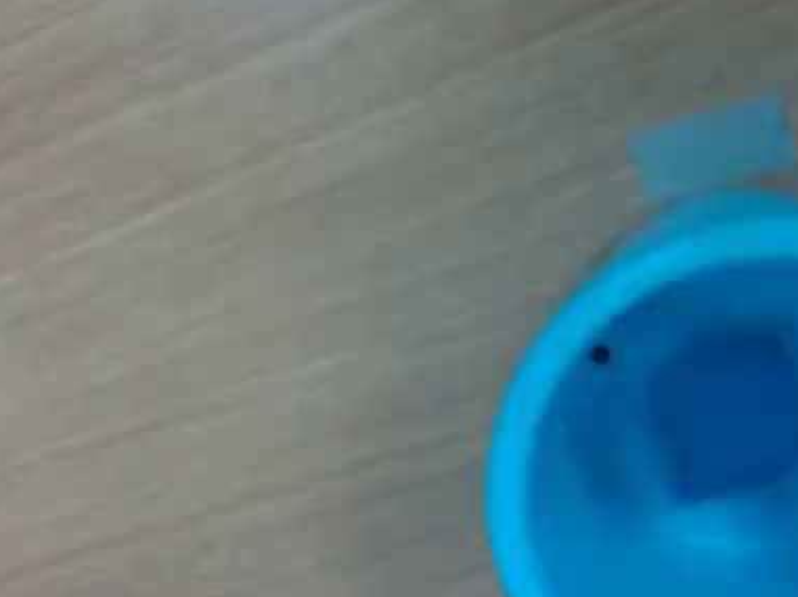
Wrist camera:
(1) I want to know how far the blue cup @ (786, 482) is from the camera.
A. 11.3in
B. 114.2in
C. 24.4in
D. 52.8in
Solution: A.
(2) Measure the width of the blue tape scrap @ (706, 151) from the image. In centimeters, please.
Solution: 1.6cm
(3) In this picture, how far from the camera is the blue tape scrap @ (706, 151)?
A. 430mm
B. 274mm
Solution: B.
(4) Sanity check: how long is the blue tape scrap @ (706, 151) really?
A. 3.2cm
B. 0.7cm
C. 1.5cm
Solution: A.
